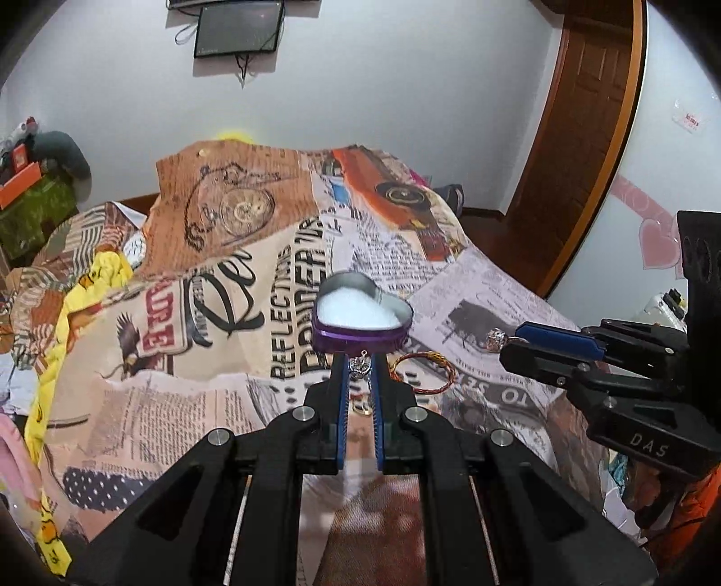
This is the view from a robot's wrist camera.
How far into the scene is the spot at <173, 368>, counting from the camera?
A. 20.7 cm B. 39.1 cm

A

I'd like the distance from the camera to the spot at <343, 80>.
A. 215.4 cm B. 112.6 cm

B

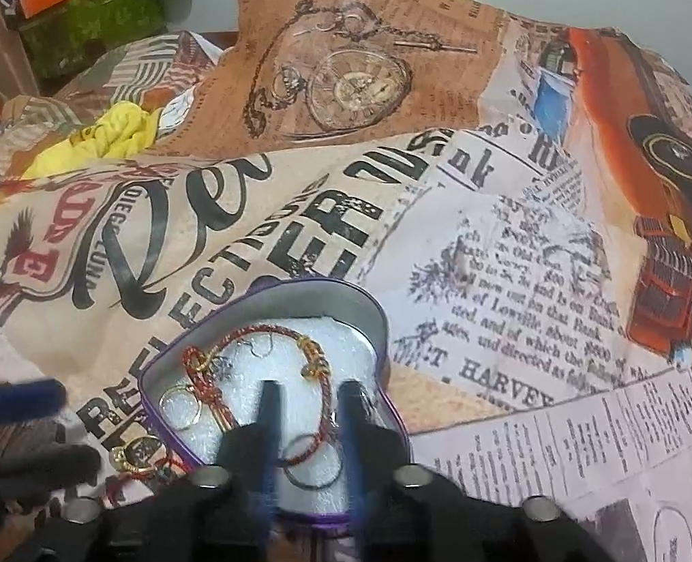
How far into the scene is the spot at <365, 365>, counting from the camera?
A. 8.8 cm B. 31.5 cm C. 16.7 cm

C

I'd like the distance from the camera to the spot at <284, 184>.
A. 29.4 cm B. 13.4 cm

A

